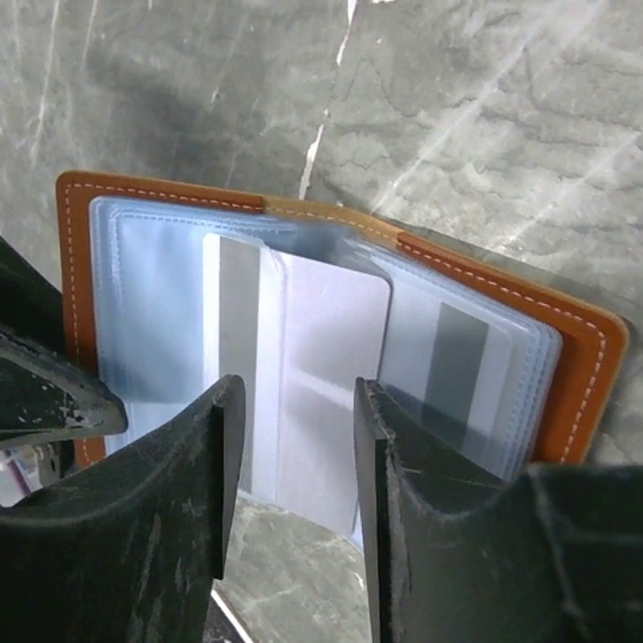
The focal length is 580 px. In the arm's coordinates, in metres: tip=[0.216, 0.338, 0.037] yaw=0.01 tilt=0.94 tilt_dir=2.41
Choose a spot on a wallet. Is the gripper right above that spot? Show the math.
Wallet: pixel (280, 291)
Where the gripper would land: (337, 376)
Offset right in the image ≈ -0.016 m
Offset up in the image ≈ 0.022 m
Image right, in the arm's axes = (cos(yaw), sin(yaw)) = (cos(0.01), sin(0.01)) = (1.000, 0.010)
Image up, in the arm's axes = (-sin(yaw), cos(yaw)) = (-0.010, 1.000)
Move = offset right × image right + offset up × image up = -0.016 × (1.000, 0.010) + 0.022 × (-0.010, 1.000) = (-0.016, 0.022) m
Goal = tip + move = (0.216, 0.338) + (-0.016, 0.022) = (0.200, 0.360) m
Distance to move = √((-0.016)² + 0.022²) = 0.027 m
Lined up (within 0.02 m)? 0.027 ≥ 0.02, so no
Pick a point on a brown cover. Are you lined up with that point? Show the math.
Brown cover: pixel (592, 331)
Where the gripper would land: (337, 376)
Offset right in the image ≈ 0.062 m
Offset up in the image ≈ 0.025 m
Image right, in the arm's axes = (cos(yaw), sin(yaw)) = (cos(0.01), sin(0.01)) = (1.000, 0.010)
Image up, in the arm's axes = (-sin(yaw), cos(yaw)) = (-0.010, 1.000)
Move = offset right × image right + offset up × image up = 0.062 × (1.000, 0.010) + 0.025 × (-0.010, 1.000) = (0.062, 0.026) m
Goal = tip + move = (0.216, 0.338) + (0.062, 0.026) = (0.278, 0.364) m
Distance to move = √(0.062² + 0.026²) = 0.067 m
Lined up (within 0.02 m)? 0.067 ≥ 0.02, so no
